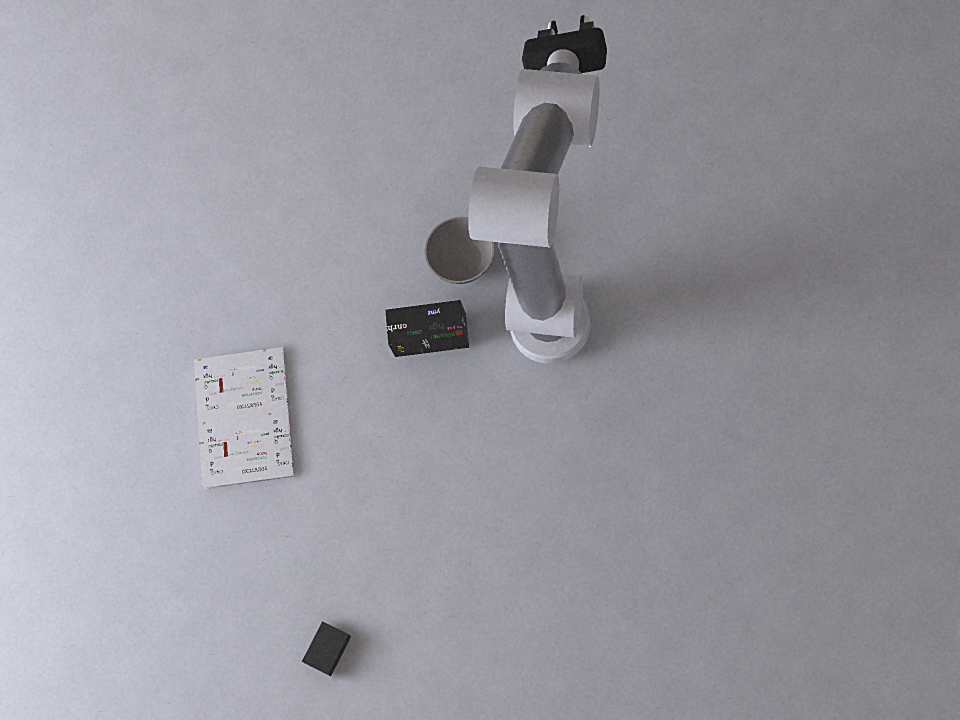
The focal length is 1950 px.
[request] Estimate the distance between the camera and the spot at pixel (556, 179).
[reply] 2.72 meters
[request] Which sits in front relative to the camera, the spot at pixel (535, 166) or the bowl at (457, 252)?
[reply] the spot at pixel (535, 166)
[request] How far is the box at (427, 328) from the bowl at (457, 252)?
[reply] 0.18 meters
[request] I want to know how far the book at (243, 418) is from the camera.
[reply] 3.29 meters
[request] What is the depth value of the spot at pixel (878, 425)?
[reply] 3.17 meters
